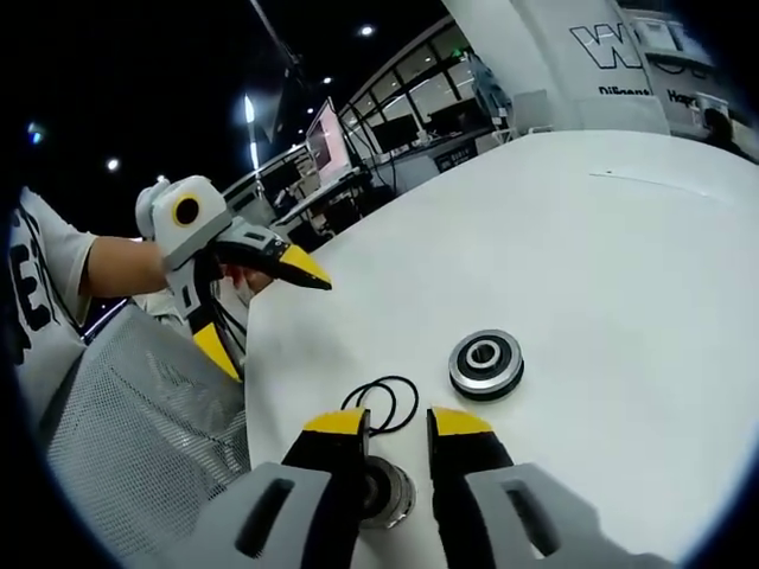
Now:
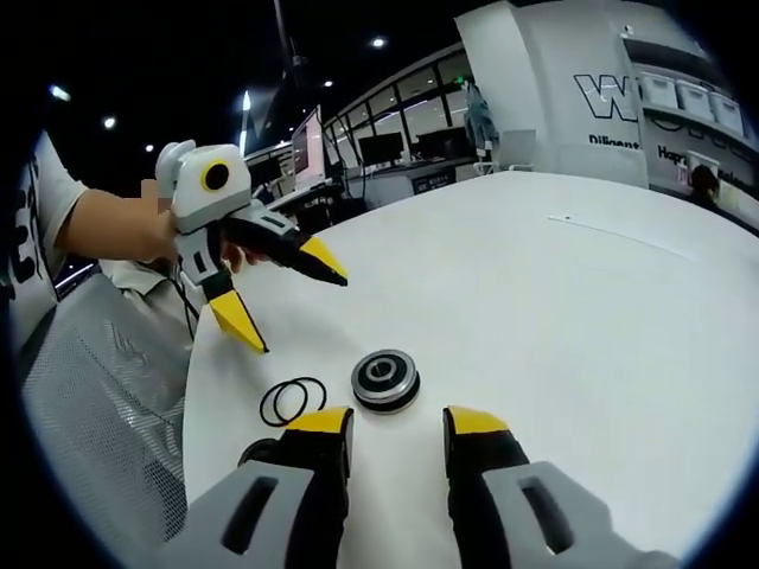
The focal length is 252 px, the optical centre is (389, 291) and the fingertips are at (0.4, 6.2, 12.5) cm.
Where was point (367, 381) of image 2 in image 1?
[467, 368]
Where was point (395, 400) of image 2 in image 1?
[501, 387]
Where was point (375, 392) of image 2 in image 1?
[477, 381]
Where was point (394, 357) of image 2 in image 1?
[495, 338]
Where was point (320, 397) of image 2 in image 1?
[411, 395]
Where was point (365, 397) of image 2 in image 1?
[467, 387]
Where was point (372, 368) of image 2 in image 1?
[473, 352]
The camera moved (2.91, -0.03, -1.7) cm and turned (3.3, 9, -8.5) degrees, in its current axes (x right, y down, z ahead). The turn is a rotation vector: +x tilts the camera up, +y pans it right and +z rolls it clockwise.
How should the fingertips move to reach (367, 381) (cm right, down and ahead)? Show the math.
Match in image 1: (467, 368)
Lens distortion: too large to triangulate
Depth ≈ 14.8 cm
Right of the camera ≈ -1.4 cm
Down from the camera ≈ 5.5 cm
From the fingertips = (right, down, depth) − fingertips = (-1.4, 5.5, 14.8) − (0.4, 6.2, 12.5) = (-1.8, -0.7, 2.3) cm
Would closing now pinch that exact spot? no
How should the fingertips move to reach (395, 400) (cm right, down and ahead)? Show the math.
Match in image 1: (501, 387)
Lens distortion: too large to triangulate
Depth ≈ 13.7 cm
Right of the camera ≈ 0.3 cm
Down from the camera ≈ 6.3 cm
From the fingertips = (right, down, depth) − fingertips = (0.3, 6.3, 13.7) − (0.4, 6.2, 12.5) = (-0.1, 0.1, 1.2) cm
Would closing now pinch that exact spot? maybe
